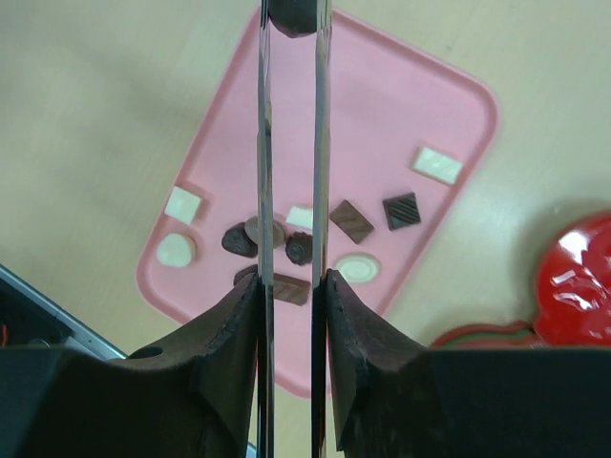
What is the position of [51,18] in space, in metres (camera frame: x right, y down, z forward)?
(-0.235, -0.195, 0.342)

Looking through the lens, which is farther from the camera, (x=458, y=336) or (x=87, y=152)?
(x=87, y=152)

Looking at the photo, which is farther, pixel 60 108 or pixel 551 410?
pixel 60 108

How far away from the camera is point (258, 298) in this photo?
0.120m

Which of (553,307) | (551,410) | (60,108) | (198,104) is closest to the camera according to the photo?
(551,410)

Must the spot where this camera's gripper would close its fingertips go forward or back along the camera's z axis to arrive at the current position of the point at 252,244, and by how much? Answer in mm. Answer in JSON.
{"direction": "forward", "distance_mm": 172}

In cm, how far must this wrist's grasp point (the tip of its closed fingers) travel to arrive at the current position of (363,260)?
16.8

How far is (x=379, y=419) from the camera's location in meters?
0.051

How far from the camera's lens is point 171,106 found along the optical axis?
33.4 centimetres

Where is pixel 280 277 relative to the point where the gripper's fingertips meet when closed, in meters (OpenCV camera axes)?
(-0.018, 0.020, 0.179)

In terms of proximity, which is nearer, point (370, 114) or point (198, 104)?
point (370, 114)

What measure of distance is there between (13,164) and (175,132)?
17.5 centimetres

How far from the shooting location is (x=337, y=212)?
1.009 ft

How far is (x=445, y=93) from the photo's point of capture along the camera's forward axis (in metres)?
0.294

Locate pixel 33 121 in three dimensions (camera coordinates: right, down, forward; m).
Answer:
(-0.263, -0.106, 0.358)

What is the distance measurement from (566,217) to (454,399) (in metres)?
0.324

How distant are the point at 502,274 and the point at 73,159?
0.399 meters

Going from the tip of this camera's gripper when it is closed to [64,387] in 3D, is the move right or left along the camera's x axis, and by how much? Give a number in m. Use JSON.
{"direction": "left", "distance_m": 0.016}

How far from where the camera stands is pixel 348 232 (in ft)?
1.001

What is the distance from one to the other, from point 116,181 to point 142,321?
136mm

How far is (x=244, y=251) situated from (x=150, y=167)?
12.0 cm

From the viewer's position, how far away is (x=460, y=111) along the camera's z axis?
0.294 metres

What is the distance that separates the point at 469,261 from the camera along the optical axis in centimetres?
30.9

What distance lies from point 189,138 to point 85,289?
186 mm

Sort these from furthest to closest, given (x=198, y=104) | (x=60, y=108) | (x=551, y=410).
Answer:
(x=60, y=108)
(x=198, y=104)
(x=551, y=410)

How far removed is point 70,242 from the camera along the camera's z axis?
368 millimetres

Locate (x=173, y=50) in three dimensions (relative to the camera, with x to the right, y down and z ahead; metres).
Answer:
(-0.117, -0.159, 0.327)
